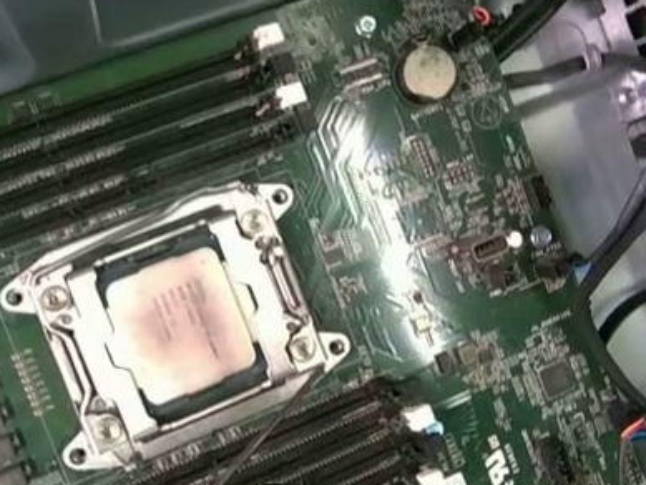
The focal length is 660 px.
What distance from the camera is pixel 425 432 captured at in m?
0.23

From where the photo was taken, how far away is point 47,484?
206 millimetres

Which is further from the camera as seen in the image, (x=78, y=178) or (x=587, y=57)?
(x=587, y=57)

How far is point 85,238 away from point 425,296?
4.75 inches

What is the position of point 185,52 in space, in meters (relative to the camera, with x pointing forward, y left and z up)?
(0.222, 0.047, 0.065)

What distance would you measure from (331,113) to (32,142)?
0.335 ft

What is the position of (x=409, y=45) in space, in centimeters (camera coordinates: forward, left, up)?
(24.1, -3.0, 7.0)

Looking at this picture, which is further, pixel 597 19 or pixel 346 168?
pixel 597 19

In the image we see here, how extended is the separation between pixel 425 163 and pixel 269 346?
8.7cm

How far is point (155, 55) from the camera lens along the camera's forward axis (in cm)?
22.0

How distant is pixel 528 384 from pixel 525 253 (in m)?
0.05

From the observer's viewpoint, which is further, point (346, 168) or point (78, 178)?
point (346, 168)

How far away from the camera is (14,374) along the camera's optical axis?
0.20 m

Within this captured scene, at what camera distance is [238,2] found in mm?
220

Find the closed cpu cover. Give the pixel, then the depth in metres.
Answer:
[175,324], 0.211 metres

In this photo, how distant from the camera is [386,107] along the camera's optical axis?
241mm

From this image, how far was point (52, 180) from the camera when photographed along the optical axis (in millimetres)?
207

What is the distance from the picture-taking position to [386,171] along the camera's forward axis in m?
0.24
